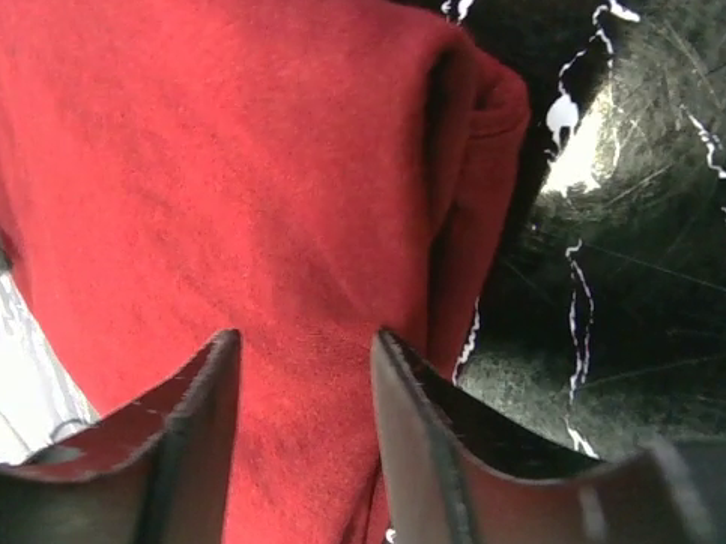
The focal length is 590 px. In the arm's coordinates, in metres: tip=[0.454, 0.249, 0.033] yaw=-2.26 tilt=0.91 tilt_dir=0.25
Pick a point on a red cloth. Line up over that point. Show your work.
Red cloth: pixel (227, 139)
Spot straight below the gripper: (316, 336)
Error right in the image ≈ -0.024 m
Error up in the image ≈ 0.049 m
Image right, in the arm's axes = (cos(yaw), sin(yaw)) = (cos(-2.26), sin(-2.26)) = (-0.636, -0.772)
Image up, in the arm's axes = (-sin(yaw), cos(yaw)) = (0.772, -0.636)
Move = error right * image right + error up * image up = -0.024 * (-0.636, -0.772) + 0.049 * (0.772, -0.636) = (0.053, -0.013) m
New position = tip + move = (0.454, 0.249) + (0.053, -0.013) = (0.507, 0.236) m
Length of the move = sqrt(0.053^2 + (-0.013)^2) = 0.055 m
Already lined up (within 0.02 m)? 0.055 >= 0.02, so no
